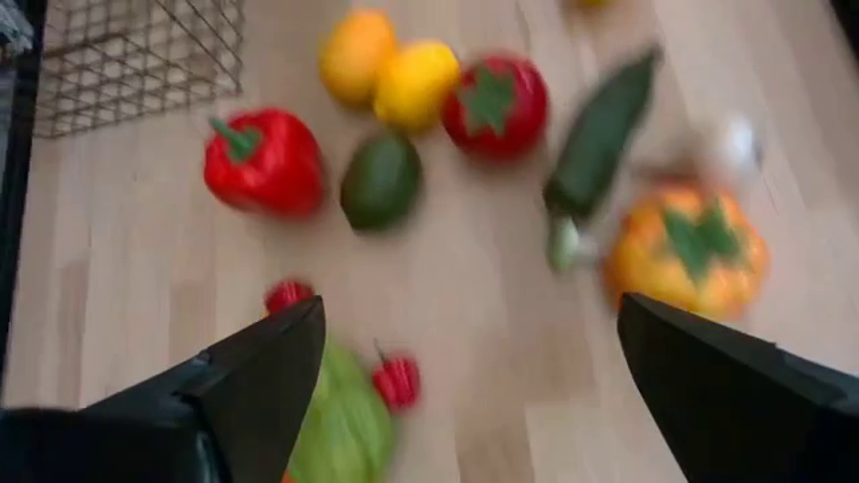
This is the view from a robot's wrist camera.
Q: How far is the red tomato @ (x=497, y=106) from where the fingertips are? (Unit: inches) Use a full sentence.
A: Measured from the fingertips, the red tomato @ (x=497, y=106) is 7.6 in away.
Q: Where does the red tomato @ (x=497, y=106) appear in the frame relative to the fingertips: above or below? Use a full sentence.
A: The red tomato @ (x=497, y=106) appears above the fingertips in the frame.
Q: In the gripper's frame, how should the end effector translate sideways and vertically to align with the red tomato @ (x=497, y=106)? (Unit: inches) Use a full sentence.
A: To center the red tomato @ (x=497, y=106) on the tool axis, the gripper moves 1.3 in right and 1.5 in up.
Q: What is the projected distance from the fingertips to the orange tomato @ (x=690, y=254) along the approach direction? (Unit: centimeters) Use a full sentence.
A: Projected onto the approach axis, the distance from the fingertips to the orange tomato @ (x=690, y=254) comes to 11.0 cm.
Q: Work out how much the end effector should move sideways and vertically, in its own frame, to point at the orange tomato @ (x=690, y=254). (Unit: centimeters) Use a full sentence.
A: The sideways and vertical offset from the gripper's axis to the orange tomato @ (x=690, y=254) is 12.3 cm right and 2.8 cm down.
